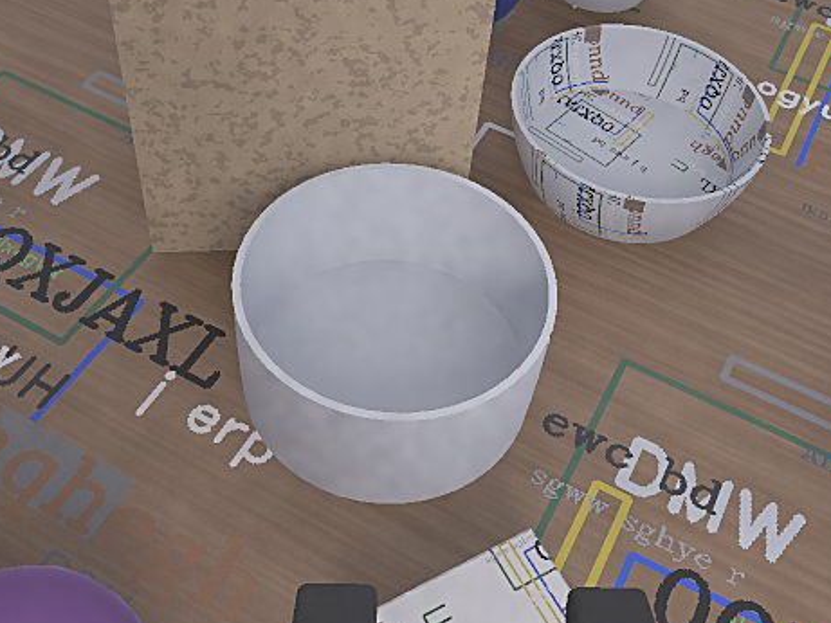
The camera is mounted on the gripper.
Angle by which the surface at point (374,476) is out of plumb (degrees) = 1
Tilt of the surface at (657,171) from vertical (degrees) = 90
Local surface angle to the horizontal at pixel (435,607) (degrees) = 0
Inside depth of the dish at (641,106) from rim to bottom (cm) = 2.4
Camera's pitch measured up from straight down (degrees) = 37
